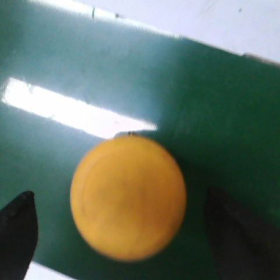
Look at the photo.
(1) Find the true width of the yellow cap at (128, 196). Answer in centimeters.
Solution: Maybe 4.9 centimeters.
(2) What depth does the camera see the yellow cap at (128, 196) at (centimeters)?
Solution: The depth is 11.2 centimeters.
